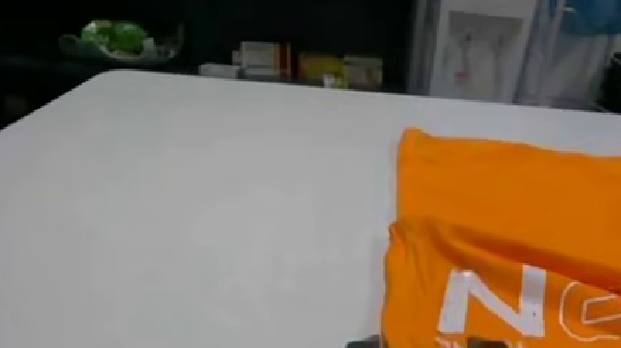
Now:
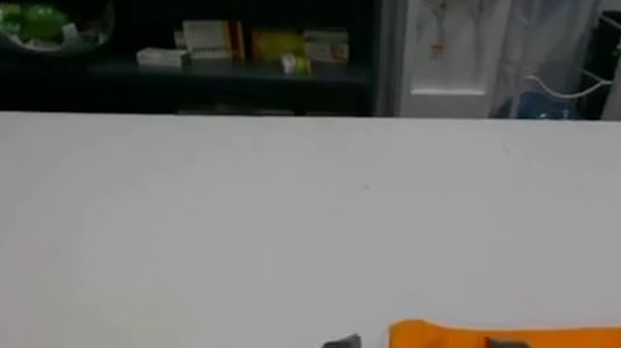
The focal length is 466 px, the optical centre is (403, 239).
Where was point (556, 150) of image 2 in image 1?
[531, 123]
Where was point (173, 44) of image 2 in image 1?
[230, 61]
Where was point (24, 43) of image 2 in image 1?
[110, 52]
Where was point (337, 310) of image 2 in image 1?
[364, 181]
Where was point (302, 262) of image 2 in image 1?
[343, 160]
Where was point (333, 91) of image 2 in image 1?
hidden
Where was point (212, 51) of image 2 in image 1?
[263, 68]
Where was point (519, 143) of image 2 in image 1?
[504, 118]
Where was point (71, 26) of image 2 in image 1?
[150, 40]
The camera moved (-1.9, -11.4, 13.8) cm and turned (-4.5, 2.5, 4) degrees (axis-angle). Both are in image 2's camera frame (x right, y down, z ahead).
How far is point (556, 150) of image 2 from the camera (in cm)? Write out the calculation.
Match in image 1: (531, 123)
Lens distortion: small
Without the rotation = (531, 123) rotated by (4.5, -2.5, -4) degrees = (502, 77)
Parallax in y = 77 - 150 = -73 px
Pixels from centre = 77 - 239 = -162 px
Depth = (focal length * move down - pixels from centre * move ahead) / parallax = (466 * (-11.4) - (-162) * 13.8) / (-73) = (-5312.4 - (-2235.6)) / (-73) = -3076.8 / (-73) = 42.1 cm
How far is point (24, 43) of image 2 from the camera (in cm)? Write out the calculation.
Match in image 1: (110, 52)
Lens distortion: small
Without the rotation = (110, 52) rotated by (4.5, -2.5, -4) degrees = (55, 25)
Parallax in x = 55 - 24 = 31 px
Pixels from centre = 55 - 403 = -348 px
Depth = (focal length * move right - pixels from centre * move ahead) / parallax = (466 * (-1.9) - (-348) * 13.8) / 31 = (-885.4 - (-4802.4)) / 31 = 3917 / 31 = 126.4 cm
